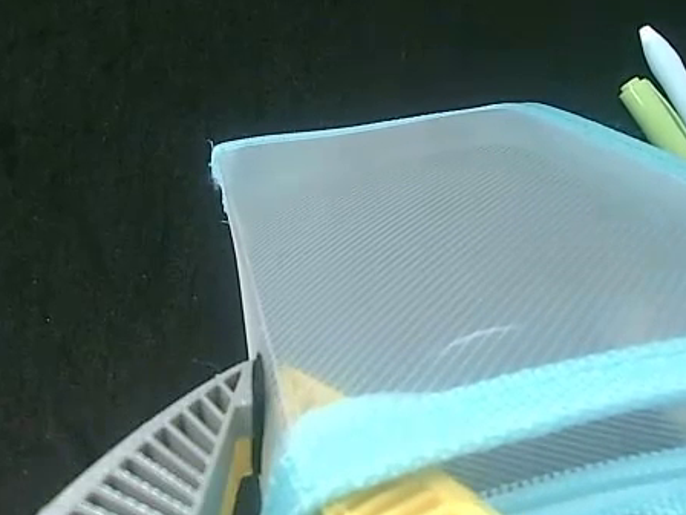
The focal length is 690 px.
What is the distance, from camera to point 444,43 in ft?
0.95

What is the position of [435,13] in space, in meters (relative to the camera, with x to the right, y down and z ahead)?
(0.038, -0.100, 0.292)

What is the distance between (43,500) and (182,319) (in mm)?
92

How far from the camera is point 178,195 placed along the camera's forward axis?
0.939 feet

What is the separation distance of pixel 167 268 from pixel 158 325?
23 millimetres

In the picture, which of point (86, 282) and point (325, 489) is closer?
point (325, 489)

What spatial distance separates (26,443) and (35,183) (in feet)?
0.35

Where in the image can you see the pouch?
[504,265]

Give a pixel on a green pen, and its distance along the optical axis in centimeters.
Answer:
(657, 114), 29.5 centimeters

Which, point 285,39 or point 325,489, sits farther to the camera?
point 285,39

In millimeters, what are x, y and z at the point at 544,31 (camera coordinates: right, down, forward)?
(82, -92, 292)

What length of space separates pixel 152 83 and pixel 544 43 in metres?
0.16

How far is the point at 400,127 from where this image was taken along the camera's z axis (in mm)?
289

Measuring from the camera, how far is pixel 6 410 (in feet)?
0.92

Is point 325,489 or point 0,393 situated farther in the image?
point 0,393

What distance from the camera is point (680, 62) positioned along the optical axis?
29.3 centimetres

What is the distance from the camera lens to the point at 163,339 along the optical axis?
0.28m

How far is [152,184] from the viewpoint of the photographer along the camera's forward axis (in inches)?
11.28

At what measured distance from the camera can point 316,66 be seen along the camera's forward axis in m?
0.29
